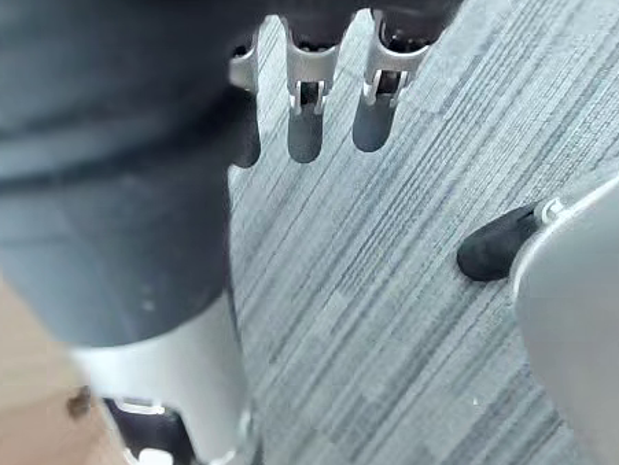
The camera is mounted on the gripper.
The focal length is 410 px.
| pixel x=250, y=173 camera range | 0.710 meters |
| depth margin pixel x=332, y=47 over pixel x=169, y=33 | 0.093 meters |
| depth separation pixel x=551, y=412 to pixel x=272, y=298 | 0.138 meters |
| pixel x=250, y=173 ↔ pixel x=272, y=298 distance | 0.216 meters |
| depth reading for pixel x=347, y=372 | 0.628 meters |
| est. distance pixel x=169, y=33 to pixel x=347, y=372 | 0.632 meters |
